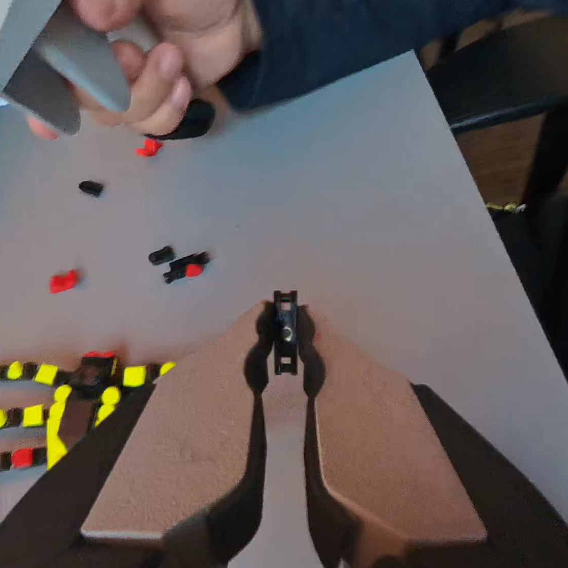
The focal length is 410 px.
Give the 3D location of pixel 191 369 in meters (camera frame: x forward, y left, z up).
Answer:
(0.098, 0.023, -0.022)

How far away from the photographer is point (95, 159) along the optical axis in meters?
0.302

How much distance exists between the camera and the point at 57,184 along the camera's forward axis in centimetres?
29.3

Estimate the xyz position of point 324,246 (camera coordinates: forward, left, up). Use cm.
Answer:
(24.5, -2.4, 1.9)

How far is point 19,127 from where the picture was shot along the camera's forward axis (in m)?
0.326

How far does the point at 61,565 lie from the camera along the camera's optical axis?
0.179 feet

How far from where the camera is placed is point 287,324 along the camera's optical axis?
0.134m

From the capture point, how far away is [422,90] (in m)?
0.302

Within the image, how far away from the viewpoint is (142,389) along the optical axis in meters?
0.091

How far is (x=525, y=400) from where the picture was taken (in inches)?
7.39

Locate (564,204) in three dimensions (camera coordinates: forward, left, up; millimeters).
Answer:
(380, -250, 66)

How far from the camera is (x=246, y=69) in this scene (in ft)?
1.003
